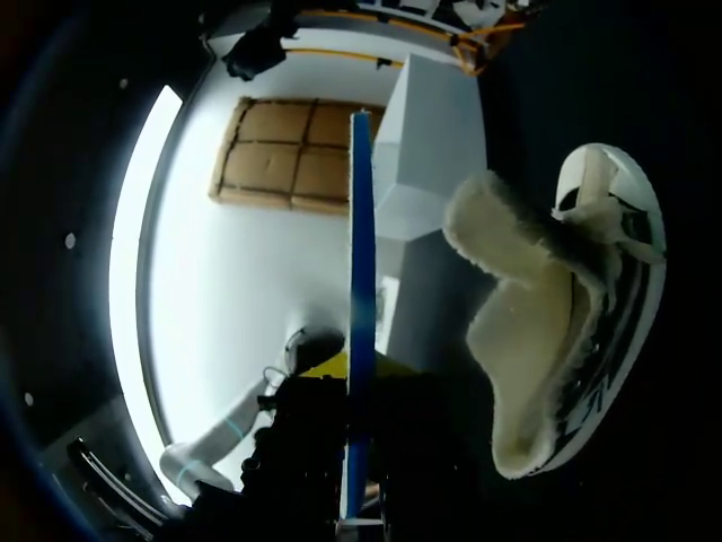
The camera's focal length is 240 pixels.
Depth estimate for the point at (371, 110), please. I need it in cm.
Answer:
approximately 136.3 cm
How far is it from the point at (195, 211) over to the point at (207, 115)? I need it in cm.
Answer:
approximately 87.8 cm
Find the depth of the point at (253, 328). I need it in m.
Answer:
approximately 1.492 m
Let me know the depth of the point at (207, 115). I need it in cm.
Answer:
approximately 141.8 cm
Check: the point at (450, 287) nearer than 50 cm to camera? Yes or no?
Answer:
yes
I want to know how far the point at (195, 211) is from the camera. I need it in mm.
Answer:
approximately 1442 mm
